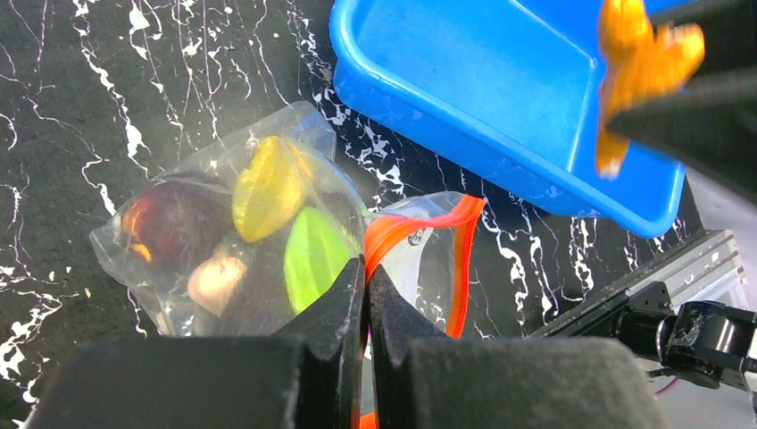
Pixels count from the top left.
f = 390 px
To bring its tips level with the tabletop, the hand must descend 236 millimetres.
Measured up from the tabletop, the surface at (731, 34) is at 294 millimetres.
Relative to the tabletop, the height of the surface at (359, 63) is 123 millimetres.
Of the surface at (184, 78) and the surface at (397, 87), the surface at (397, 87) is higher.
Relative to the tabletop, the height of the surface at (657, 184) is 111 millimetres.
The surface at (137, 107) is 0 millimetres above the tabletop.
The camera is 377 millimetres above the tabletop.
